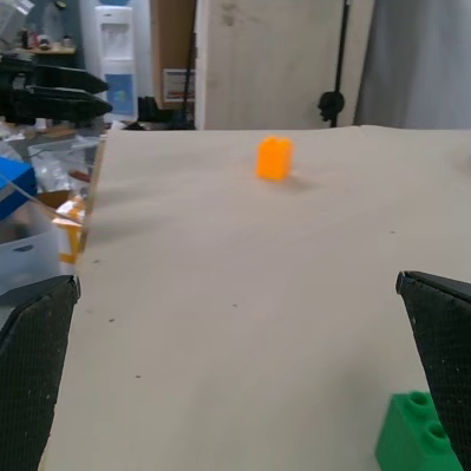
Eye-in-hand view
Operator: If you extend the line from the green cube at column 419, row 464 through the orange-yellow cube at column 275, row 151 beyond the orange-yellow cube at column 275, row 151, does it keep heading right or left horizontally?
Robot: Left
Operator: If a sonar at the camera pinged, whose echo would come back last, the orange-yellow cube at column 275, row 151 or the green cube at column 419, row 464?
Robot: The orange-yellow cube
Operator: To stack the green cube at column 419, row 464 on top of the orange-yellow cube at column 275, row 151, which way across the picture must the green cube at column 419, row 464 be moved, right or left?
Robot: Left
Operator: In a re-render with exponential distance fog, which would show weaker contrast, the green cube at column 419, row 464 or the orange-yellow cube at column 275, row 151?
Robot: The orange-yellow cube
